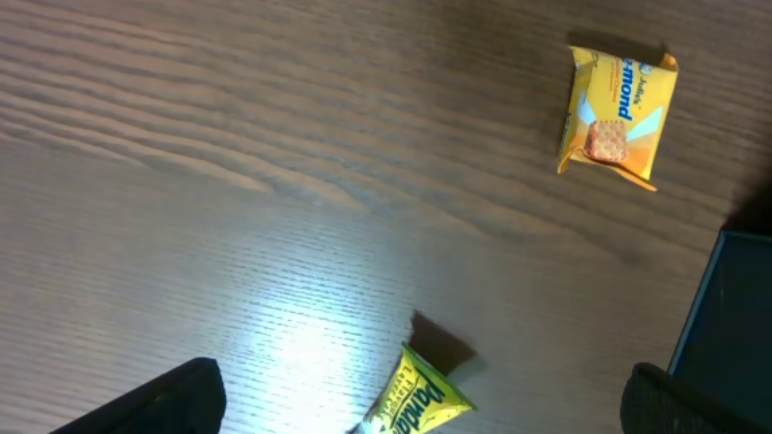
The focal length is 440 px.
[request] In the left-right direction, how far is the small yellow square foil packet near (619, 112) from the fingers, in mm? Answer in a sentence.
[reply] In the left-right direction, the small yellow square foil packet near (619, 112) is displaced from the claw by 108 millimeters right.
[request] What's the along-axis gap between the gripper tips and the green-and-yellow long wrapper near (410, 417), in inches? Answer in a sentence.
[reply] Along where the gripper points, the separation between its tips and the green-and-yellow long wrapper near (410, 417) is 4.2 inches.
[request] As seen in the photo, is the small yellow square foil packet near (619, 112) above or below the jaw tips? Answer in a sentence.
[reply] The small yellow square foil packet near (619, 112) appears above the jaw tips in the photo.
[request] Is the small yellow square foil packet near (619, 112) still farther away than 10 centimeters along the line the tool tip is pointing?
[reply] yes
